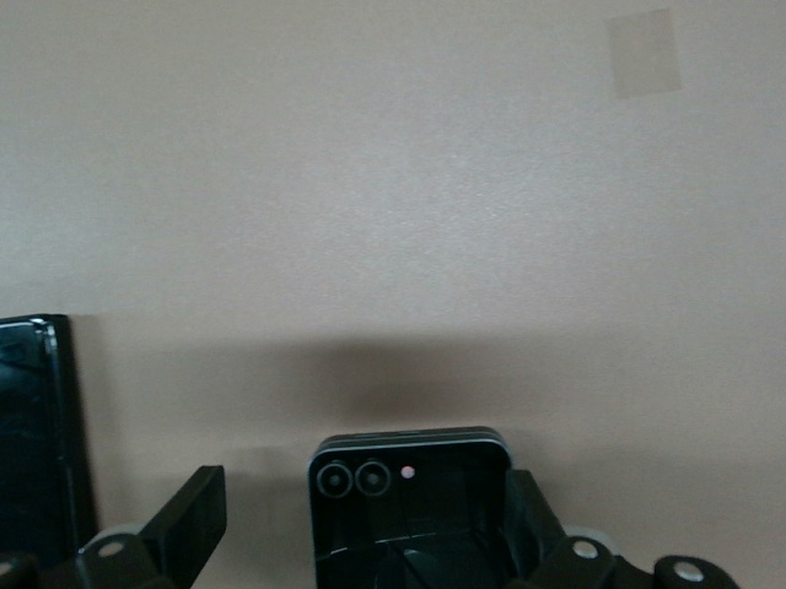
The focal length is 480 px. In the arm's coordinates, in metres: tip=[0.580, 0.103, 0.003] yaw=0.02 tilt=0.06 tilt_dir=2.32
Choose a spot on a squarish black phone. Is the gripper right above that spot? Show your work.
Squarish black phone: at (410, 497)
Where the gripper would land: (366, 479)
Offset right in the image ≈ 0.015 m
Offset up in the image ≈ -0.006 m
Image right, in the arm's axes = (cos(yaw), sin(yaw)) = (cos(0.02), sin(0.02)) = (1.000, 0.020)
Image up, in the arm's axes = (-sin(yaw), cos(yaw)) = (-0.020, 1.000)
Move = offset right × image right + offset up × image up = 0.015 × (1.000, 0.020) + (-0.006) × (-0.020, 1.000) = (0.015, -0.006) m
Goal = tip + move = (0.580, 0.103) + (0.015, -0.006) = (0.595, 0.097) m
Distance to move = √(0.015² + (-0.006)²) = 0.016 m
Lined up (within 0.02 m)? 0.016 < 0.02, so yes
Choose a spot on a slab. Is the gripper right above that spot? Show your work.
Slab: at (32, 430)
Where the gripper would land: (366, 479)
Offset right in the image ≈ -0.121 m
Offset up in the image ≈ 0.016 m
Image right, in the arm's axes = (cos(yaw), sin(yaw)) = (cos(0.02), sin(0.02)) = (1.000, 0.020)
Image up, in the arm's axes = (-sin(yaw), cos(yaw)) = (-0.020, 1.000)
Move = offset right × image right + offset up × image up = -0.121 × (1.000, 0.020) + 0.016 × (-0.020, 1.000) = (-0.121, 0.014) m
Goal = tip + move = (0.580, 0.103) + (-0.121, 0.014) = (0.459, 0.117) m
Distance to move = √((-0.121)² + 0.014²) = 0.122 m
Lined up (within 0.02 m)? 0.122 ≥ 0.02, so no
